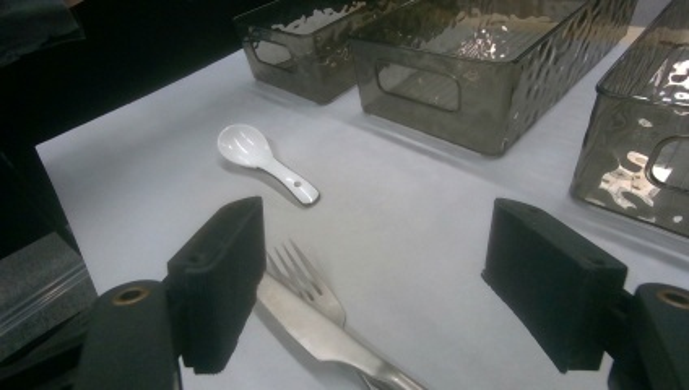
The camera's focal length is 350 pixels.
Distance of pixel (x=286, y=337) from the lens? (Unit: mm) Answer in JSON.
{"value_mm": 200}

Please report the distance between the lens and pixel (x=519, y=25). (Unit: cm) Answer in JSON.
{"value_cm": 42.9}

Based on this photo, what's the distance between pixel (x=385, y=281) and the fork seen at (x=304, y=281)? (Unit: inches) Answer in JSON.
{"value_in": 2.0}

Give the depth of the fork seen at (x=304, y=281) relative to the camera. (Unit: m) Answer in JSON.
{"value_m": 0.223}

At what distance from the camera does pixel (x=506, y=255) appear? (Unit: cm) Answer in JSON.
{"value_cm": 9.1}

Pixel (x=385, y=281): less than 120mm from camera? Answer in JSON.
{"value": false}

